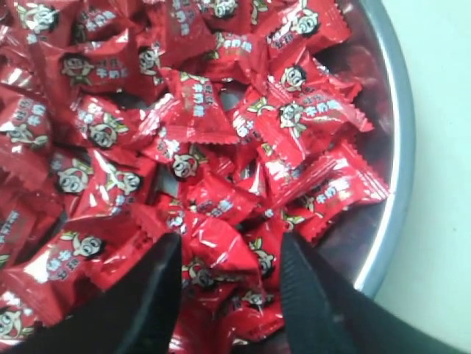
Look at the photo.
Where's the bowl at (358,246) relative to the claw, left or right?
Right for the bowl at (358,246).
